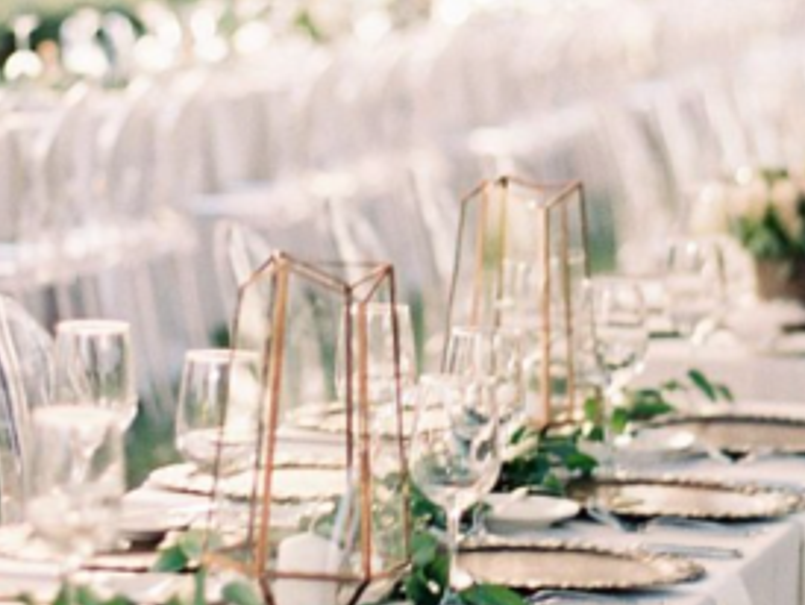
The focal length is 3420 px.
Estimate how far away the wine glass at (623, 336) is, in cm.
529.9
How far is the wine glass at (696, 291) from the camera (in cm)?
596.1
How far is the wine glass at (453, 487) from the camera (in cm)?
397.9
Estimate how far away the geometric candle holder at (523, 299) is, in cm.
501.6
